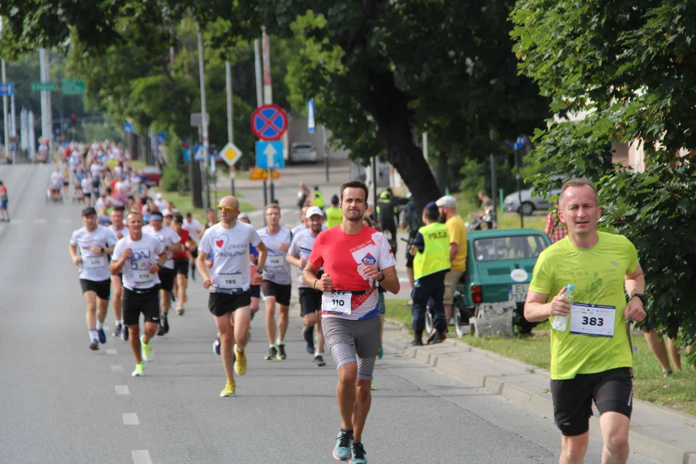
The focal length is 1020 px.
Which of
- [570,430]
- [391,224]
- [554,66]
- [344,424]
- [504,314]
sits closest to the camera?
[570,430]

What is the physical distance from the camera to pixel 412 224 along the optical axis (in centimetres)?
1804

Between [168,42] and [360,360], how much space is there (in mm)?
13821

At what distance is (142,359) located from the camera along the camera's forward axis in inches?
510

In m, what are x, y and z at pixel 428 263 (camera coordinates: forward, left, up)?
(13.24, -1.04, -0.40)

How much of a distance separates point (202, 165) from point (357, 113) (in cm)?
3853

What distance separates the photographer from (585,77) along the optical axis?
828cm

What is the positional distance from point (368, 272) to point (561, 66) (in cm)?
290

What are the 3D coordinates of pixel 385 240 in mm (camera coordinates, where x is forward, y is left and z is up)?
(7183, -265, -61)

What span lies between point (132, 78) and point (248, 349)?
40368 millimetres

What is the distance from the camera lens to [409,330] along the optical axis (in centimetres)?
1482

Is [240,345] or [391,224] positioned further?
[391,224]

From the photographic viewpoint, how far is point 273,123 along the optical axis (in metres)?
19.1

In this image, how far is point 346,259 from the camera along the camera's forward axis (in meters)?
7.06

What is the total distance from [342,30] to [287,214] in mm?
29444

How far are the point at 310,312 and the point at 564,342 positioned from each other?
731cm

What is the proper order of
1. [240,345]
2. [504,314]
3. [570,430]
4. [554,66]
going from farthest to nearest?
[504,314] > [240,345] > [554,66] > [570,430]

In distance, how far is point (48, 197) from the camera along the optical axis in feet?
188

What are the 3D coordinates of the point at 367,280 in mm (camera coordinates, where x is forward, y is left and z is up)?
(7065, -133, -334)

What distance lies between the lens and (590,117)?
332 inches

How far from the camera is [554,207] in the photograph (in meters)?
8.69

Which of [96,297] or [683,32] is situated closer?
[683,32]

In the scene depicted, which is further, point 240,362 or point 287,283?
point 287,283
